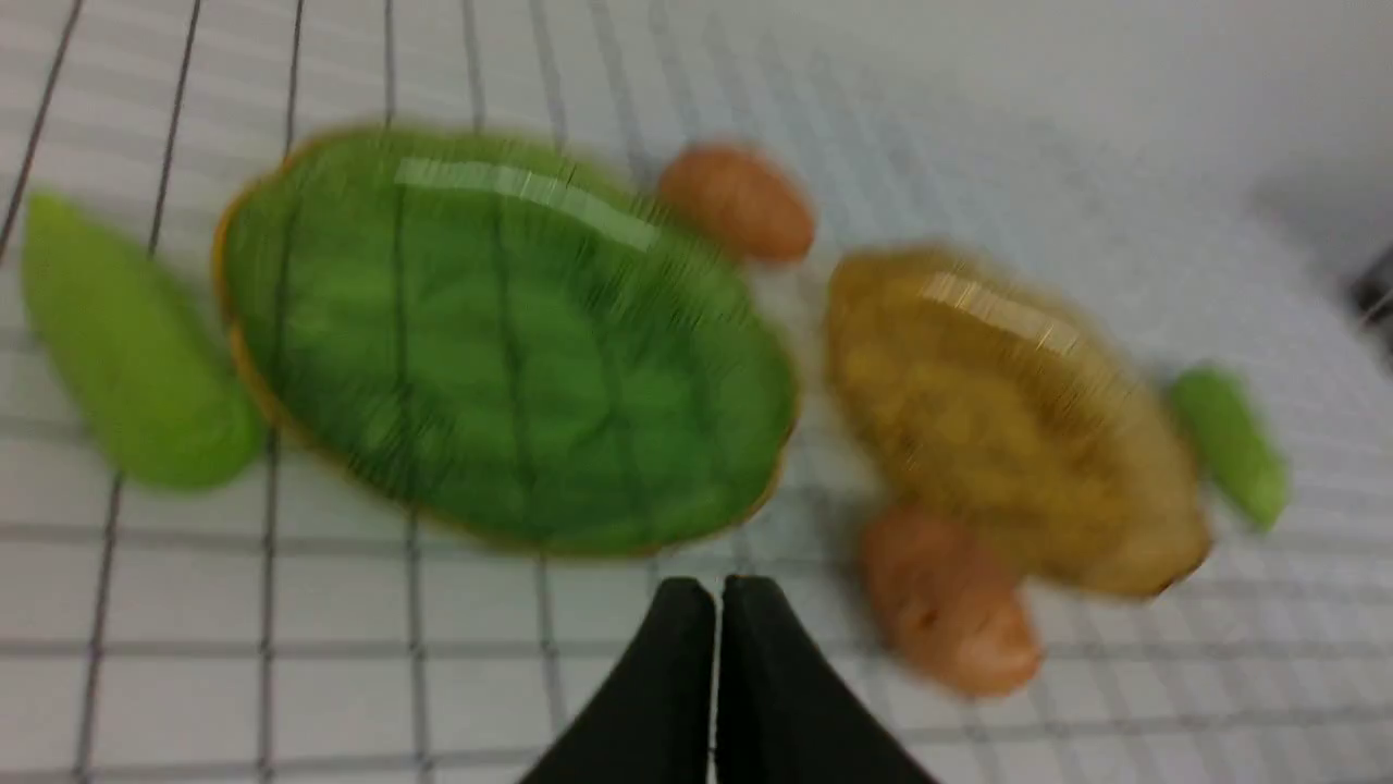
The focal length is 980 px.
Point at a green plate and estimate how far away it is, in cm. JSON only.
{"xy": [501, 339], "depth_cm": 43.0}
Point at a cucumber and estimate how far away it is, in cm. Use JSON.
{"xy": [161, 399], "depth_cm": 30.7}
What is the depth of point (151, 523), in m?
0.32
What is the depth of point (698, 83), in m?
0.64
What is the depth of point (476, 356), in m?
0.42
